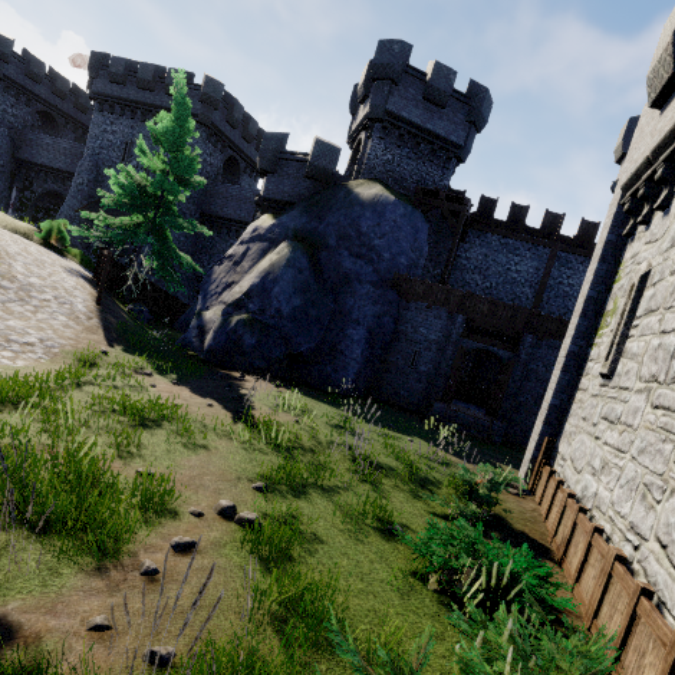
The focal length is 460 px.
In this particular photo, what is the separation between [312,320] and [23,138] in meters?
41.1

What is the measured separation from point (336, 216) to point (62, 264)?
12.1 metres

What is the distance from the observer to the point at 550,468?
34.0 ft

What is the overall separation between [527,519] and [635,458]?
11.8 ft

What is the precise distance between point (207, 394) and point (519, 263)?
20192 millimetres

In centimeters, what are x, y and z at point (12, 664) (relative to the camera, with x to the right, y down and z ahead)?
(-230, 234, 328)

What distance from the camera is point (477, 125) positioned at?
85.8ft

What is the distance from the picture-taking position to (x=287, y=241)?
21532mm

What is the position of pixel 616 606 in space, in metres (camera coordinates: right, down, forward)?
(3.49, 3.35, 5.13)

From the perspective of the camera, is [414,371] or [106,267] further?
[414,371]

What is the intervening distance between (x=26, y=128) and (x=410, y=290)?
4349 cm

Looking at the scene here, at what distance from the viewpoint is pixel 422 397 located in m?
20.6

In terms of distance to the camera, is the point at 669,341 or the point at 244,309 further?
the point at 244,309

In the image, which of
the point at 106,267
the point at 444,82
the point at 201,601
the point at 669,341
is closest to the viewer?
the point at 201,601

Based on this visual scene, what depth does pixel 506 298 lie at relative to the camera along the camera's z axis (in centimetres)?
2648

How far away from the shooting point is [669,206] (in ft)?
29.5

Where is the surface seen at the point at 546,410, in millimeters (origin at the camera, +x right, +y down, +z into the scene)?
(5702, 1975, 11863)

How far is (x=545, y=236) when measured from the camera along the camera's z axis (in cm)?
2701

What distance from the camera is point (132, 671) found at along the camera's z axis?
3319mm

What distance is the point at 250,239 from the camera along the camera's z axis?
920 inches

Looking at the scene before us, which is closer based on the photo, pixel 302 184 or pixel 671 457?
pixel 671 457

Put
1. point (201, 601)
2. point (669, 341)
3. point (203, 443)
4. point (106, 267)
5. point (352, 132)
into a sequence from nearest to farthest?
1. point (201, 601)
2. point (669, 341)
3. point (203, 443)
4. point (106, 267)
5. point (352, 132)

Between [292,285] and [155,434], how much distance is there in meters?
12.1
